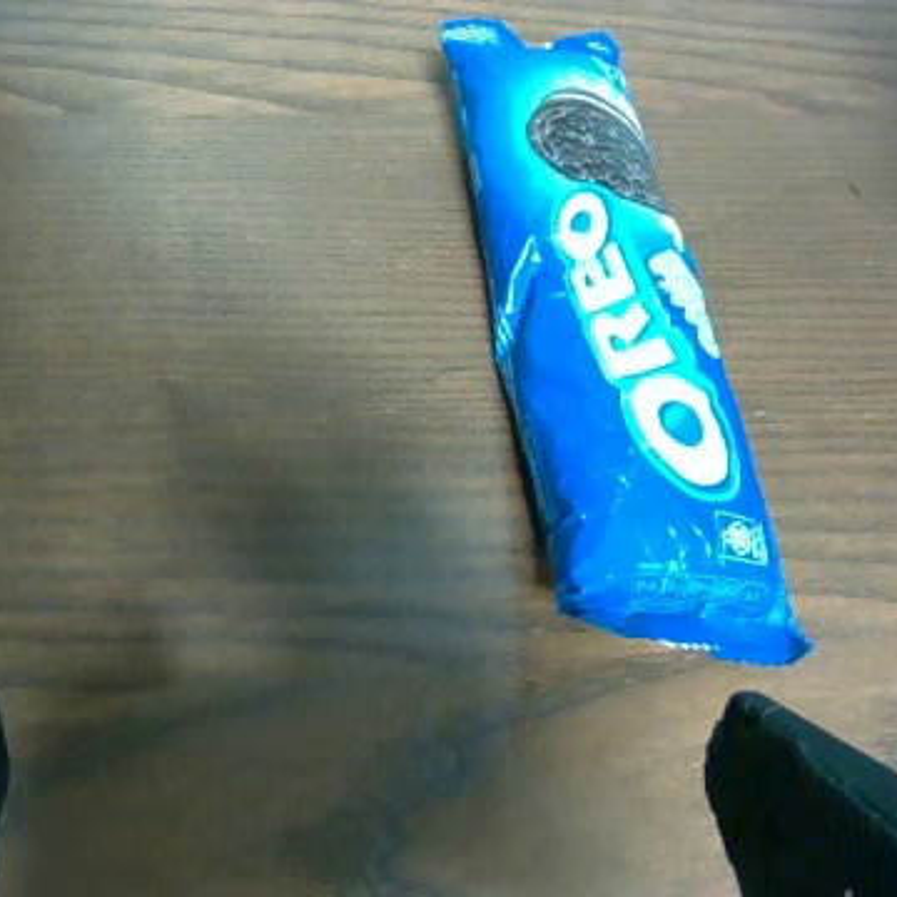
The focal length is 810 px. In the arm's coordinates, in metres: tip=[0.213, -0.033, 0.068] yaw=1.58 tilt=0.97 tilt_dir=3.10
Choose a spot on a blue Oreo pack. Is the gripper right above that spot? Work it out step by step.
Blue Oreo pack: pixel (609, 360)
Where the gripper would land: (315, 807)
Error right in the picture ≈ 0.066 m
Error up in the picture ≈ 0.096 m
Picture right, in the arm's axes = (cos(yaw), sin(yaw)) = (cos(1.58), sin(1.58)) = (-0.009, 1.000)
Picture up, in the arm's axes = (-sin(yaw), cos(yaw)) = (-1.000, -0.009)
Move = error right * picture right + error up * picture up = 0.066 * (-0.009, 1.000) + 0.096 * (-1.000, -0.009) = (-0.097, 0.065) m
New position = tip + move = (0.213, -0.033) + (-0.097, 0.065) = (0.116, 0.032) m
Length of the move = sqrt((-0.097)^2 + 0.065^2) = 0.117 m
Lined up (within 0.02 m)? 0.117 >= 0.02, so no
